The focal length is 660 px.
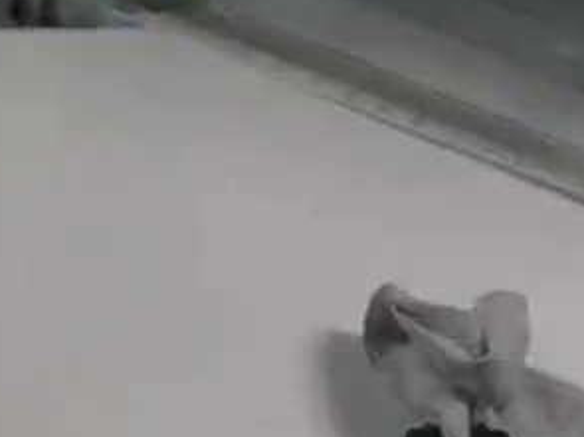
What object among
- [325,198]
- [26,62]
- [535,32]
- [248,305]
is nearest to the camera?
[248,305]

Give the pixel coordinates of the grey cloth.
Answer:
(444, 337)

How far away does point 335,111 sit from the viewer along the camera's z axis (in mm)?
633

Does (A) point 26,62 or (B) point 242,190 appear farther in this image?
(A) point 26,62

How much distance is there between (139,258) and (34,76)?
226mm

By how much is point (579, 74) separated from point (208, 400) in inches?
48.79

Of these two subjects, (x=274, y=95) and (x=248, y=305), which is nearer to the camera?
(x=248, y=305)

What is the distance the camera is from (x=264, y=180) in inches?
16.16

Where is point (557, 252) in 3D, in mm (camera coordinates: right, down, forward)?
(193, 23, 452)

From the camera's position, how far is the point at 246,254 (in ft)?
1.031

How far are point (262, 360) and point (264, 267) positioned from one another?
0.072m

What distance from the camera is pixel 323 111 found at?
61.9 cm

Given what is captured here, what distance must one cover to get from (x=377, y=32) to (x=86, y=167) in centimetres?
106.1

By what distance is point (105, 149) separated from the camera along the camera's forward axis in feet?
1.257

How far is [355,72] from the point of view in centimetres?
127.7

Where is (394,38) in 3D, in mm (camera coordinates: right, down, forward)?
(208, -355, 1315)

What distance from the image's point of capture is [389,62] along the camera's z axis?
4.356ft

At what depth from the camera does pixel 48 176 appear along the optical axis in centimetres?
33.1
